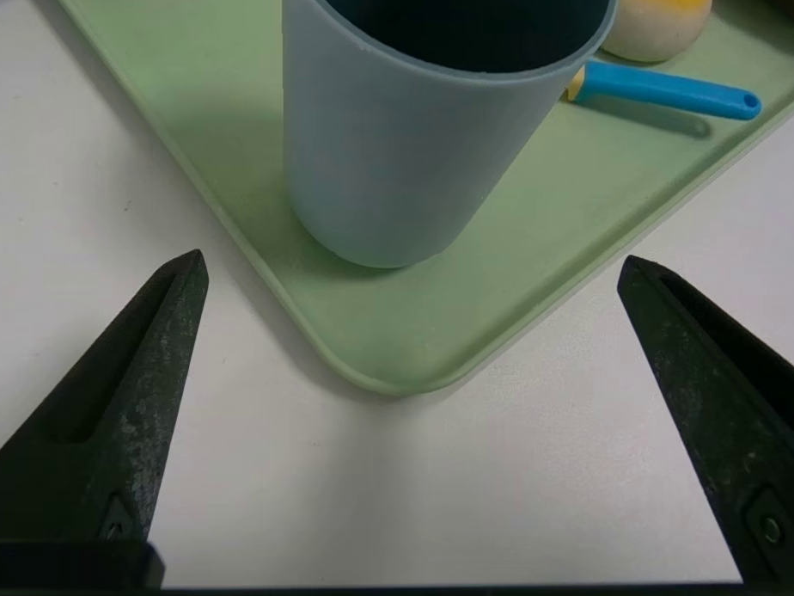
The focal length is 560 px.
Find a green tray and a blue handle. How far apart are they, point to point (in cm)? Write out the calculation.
Green tray: at (405, 325), depth ≈ 19.3 cm
Blue handle: at (638, 84), depth ≈ 22.7 cm
Offset in the image plane ≈ 13.8 cm
Depth offset = 22.7 - 19.3 = 3.4 cm
Distance = √(offset in the image plane² + depth offset²) = √(13.8² + 3.4²) = 14.2 cm
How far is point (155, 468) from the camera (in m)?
0.090
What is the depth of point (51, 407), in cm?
7.8
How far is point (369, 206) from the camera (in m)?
0.152
